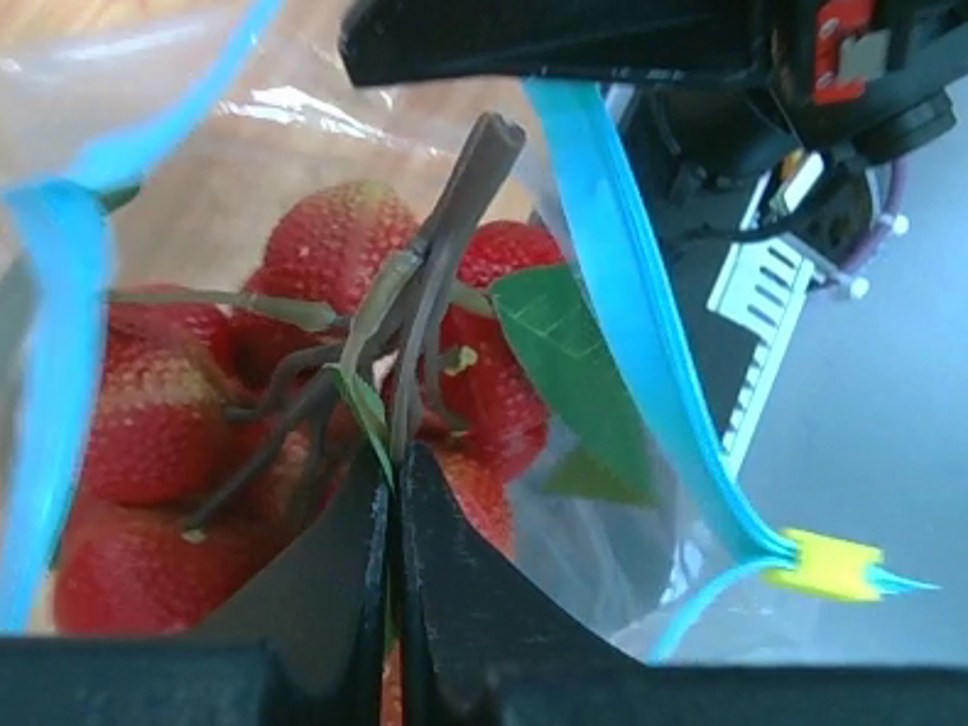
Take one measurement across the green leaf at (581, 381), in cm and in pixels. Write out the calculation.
Physical size ≈ 1.4 cm
Opposite edges: (544, 399), (615, 366)
Size in the image = √((615 - 544)² + (399 - 366)²) = 78 px
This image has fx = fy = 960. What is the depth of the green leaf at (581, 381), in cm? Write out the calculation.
Depth = focal length × physical size / size in the image = 960 × 1.4 / 78 = 17.2 cm
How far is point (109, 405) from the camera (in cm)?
16.7
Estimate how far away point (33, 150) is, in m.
0.350
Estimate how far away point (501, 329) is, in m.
0.170
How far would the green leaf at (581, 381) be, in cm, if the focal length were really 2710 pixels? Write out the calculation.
Depth = focal length × physical size / size in the image = 2710 × 1.4 / 78 = 48.6 cm
